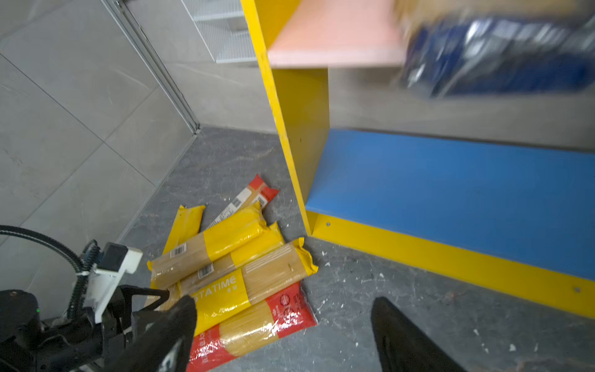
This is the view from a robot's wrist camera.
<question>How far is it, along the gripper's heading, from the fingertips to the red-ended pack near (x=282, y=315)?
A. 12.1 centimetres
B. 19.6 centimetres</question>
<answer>B</answer>
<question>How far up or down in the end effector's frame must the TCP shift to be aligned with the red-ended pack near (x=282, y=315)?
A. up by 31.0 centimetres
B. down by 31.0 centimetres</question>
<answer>B</answer>
